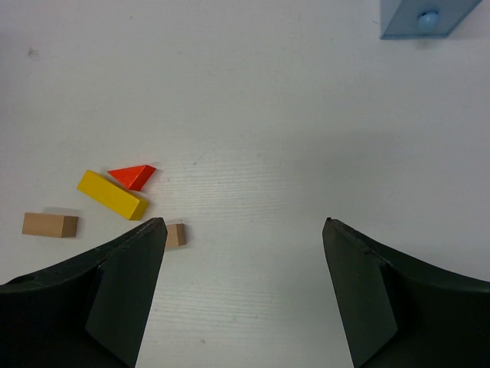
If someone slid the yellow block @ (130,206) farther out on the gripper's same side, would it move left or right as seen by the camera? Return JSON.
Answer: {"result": "left"}
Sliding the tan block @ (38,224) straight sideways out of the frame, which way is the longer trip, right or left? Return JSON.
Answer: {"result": "right"}
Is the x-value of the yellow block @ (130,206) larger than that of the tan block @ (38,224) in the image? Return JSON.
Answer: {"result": "yes"}
